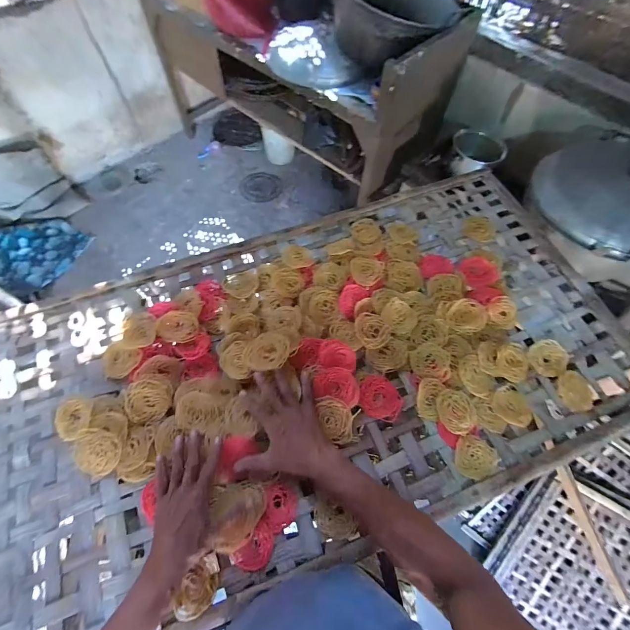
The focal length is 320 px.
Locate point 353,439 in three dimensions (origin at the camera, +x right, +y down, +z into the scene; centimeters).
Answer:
(6.2, 20.5, 50.6)

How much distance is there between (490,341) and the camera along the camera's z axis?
58.5 cm

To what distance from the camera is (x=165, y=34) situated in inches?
64.75

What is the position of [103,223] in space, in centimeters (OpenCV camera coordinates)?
(-118.3, -49.7, 177.5)

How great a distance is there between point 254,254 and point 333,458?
1.428ft

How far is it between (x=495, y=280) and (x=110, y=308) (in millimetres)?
751

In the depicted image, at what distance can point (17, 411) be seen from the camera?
0.497 m

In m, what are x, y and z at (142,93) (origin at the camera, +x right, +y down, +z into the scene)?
(-0.938, -1.191, 1.770)

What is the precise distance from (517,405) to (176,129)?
7.312 ft

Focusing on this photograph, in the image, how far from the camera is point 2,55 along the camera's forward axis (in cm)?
136.5

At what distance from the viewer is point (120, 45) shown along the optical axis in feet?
5.290

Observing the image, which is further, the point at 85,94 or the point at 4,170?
the point at 85,94

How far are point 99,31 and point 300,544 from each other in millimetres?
2223

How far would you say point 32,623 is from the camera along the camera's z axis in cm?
37.0

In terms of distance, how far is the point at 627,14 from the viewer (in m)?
1.014

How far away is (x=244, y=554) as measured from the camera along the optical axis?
419mm

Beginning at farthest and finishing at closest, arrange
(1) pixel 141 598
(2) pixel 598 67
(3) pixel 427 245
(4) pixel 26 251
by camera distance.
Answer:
1. (4) pixel 26 251
2. (2) pixel 598 67
3. (3) pixel 427 245
4. (1) pixel 141 598

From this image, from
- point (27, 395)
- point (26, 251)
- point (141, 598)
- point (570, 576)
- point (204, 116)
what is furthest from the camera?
point (204, 116)

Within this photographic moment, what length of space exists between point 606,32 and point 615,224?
0.700 meters

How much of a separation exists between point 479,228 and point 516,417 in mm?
409

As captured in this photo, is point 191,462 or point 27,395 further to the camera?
point 27,395

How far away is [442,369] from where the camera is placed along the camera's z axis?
1.814ft

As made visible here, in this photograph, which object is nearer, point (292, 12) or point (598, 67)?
point (598, 67)
